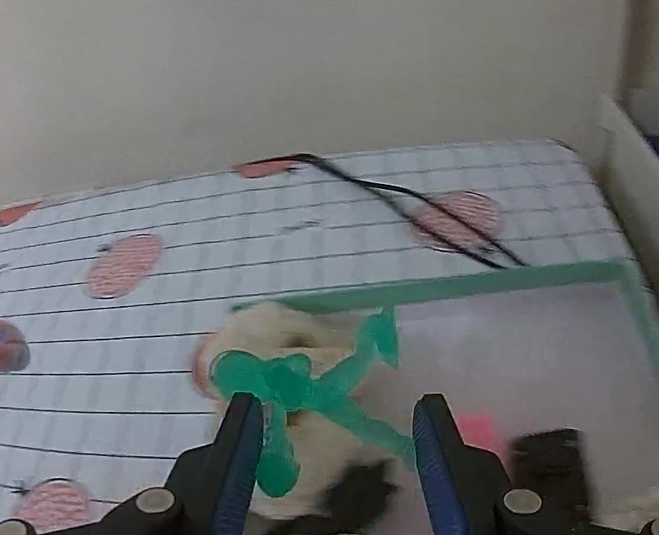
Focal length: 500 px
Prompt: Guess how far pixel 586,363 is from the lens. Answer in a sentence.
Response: Relative to the camera, pixel 586,363 sits at a depth of 22 cm.

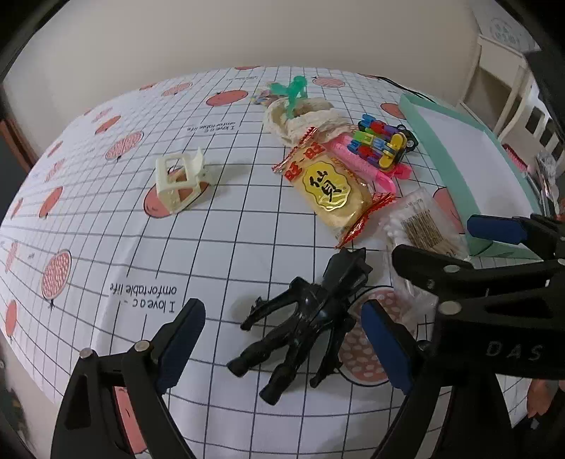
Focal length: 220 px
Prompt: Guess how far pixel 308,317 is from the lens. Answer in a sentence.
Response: Relative to the camera, pixel 308,317 sits at a depth of 10 cm.

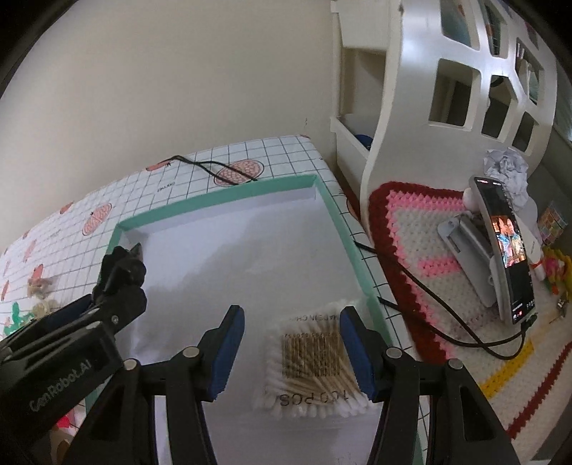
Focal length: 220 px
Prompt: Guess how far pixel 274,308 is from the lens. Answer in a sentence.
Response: Relative to the camera, pixel 274,308 sits at a depth of 14 cm.

